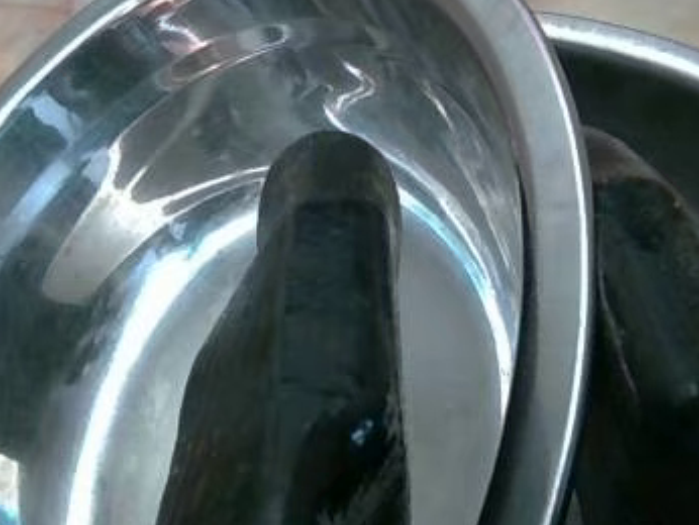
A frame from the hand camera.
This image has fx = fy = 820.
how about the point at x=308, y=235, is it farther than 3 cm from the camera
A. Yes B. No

A

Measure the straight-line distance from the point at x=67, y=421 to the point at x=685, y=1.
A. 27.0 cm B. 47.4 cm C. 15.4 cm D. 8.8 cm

C

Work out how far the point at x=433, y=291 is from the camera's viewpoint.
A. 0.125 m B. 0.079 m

A

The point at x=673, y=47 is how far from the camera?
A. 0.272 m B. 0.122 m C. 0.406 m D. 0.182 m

B

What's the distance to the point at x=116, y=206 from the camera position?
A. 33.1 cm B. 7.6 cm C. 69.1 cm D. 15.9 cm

D

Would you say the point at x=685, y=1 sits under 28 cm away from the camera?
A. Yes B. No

A

